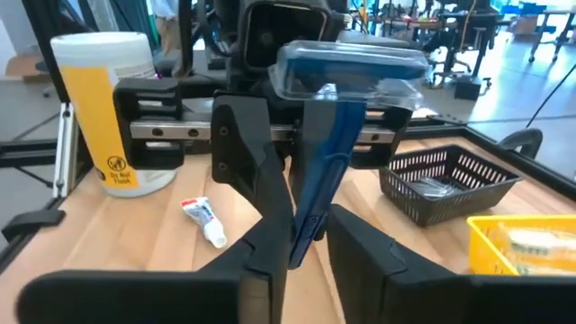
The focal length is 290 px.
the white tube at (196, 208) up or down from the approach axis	down
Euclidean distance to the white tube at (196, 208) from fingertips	0.29 m
